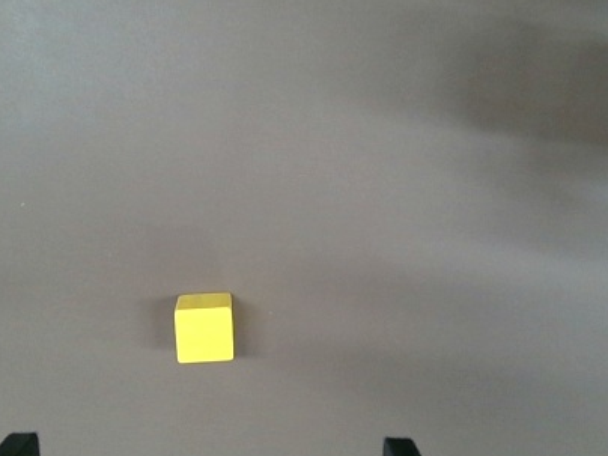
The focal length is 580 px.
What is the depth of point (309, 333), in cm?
55.8
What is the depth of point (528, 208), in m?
0.54
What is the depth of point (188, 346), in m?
0.51
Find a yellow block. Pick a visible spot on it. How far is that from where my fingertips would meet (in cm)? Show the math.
Where the fingertips would meet: at (216, 452), depth ~ 16.4 cm
Yellow block: at (202, 313), depth ~ 50.4 cm
Ahead = object depth - fingertip depth = 50.4 - 16.4 = 34.0 cm
Right of the fingertips ~ -3.5 cm
Down from the fingertips ~ 0.4 cm
Distance = sqrt(ahead**2 + right**2 + down**2) = sqrt(34.0**2 + (-3.5)**2 + 0.4**2) = 34.2 cm
